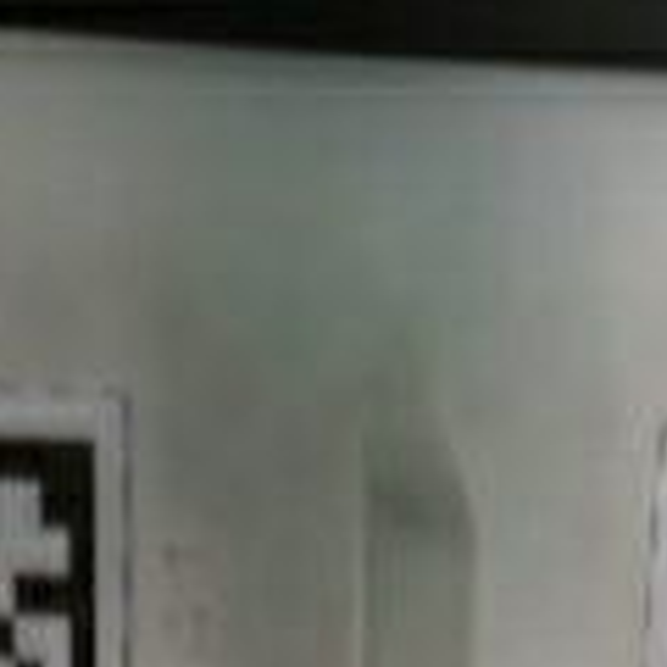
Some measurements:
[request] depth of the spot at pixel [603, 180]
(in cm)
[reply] 7.7 cm
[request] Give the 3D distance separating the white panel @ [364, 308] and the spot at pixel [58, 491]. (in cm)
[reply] 2.9 cm
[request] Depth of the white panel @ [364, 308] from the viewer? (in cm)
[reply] 7.8 cm
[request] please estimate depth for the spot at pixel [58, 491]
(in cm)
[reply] 7.9 cm
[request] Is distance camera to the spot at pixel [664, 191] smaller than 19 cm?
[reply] yes
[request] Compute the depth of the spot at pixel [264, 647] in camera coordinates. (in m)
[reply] 0.083 m
